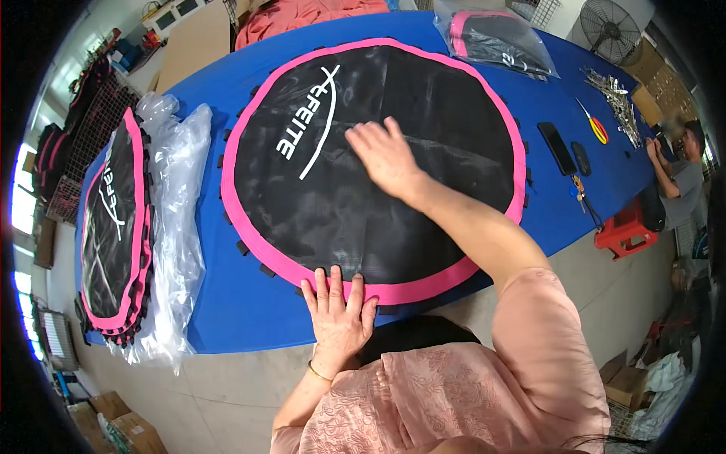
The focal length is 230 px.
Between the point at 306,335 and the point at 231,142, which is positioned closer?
the point at 306,335

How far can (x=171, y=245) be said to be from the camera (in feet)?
1.176

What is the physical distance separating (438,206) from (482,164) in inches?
7.54

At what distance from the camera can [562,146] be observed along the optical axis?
0.472 m

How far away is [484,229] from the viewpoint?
304 mm

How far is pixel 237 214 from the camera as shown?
426 mm

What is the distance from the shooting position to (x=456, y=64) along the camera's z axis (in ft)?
1.727

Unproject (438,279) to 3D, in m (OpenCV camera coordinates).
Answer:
(0.120, 0.098, 0.400)

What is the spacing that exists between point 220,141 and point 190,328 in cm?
46.1

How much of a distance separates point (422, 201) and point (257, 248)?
0.312 metres

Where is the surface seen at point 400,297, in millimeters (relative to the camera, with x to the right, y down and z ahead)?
(50, 127, 393)

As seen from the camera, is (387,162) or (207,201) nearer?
(387,162)

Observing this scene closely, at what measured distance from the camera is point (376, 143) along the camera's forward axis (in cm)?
40.7

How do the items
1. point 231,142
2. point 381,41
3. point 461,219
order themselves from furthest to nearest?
point 381,41, point 231,142, point 461,219

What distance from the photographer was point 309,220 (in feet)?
1.399

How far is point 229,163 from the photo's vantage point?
46.2cm

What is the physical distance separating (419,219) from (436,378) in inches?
10.68

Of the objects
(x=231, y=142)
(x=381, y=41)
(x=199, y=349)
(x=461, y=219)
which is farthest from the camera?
(x=381, y=41)

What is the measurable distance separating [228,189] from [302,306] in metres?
0.301

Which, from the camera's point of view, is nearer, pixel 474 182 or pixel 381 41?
pixel 474 182

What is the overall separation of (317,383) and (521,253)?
389mm

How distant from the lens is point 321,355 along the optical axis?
0.352 meters

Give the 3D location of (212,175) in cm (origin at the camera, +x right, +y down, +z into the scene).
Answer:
(-37.9, -11.8, 45.1)
